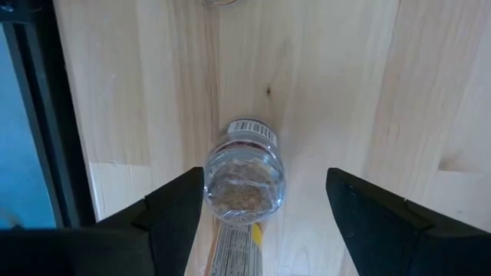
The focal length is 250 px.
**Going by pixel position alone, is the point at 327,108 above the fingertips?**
yes

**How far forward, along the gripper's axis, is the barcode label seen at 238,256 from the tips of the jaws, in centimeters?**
~1.3 centimeters

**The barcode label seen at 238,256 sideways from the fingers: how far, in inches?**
left 0.6 inches

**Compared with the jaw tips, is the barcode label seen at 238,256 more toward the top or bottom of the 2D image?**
bottom

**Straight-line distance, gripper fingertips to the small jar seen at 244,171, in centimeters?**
~1.2 centimeters

